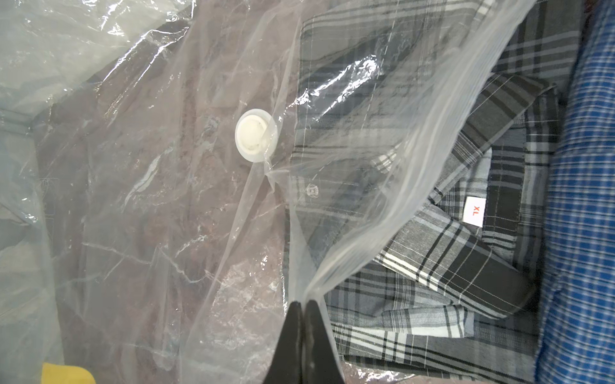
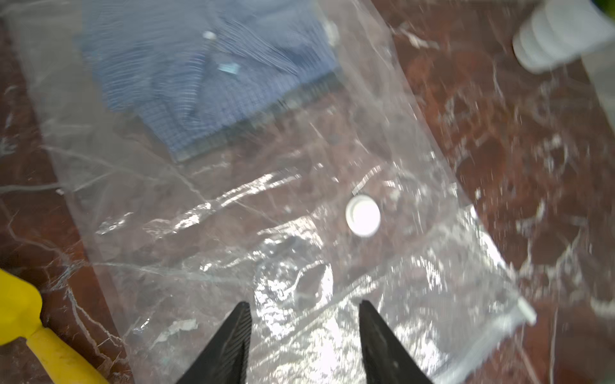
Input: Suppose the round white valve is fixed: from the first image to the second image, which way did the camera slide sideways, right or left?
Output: left
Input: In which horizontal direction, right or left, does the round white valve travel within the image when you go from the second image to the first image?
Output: left
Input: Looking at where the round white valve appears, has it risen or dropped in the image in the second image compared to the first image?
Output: dropped
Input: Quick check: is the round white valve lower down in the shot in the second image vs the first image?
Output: yes
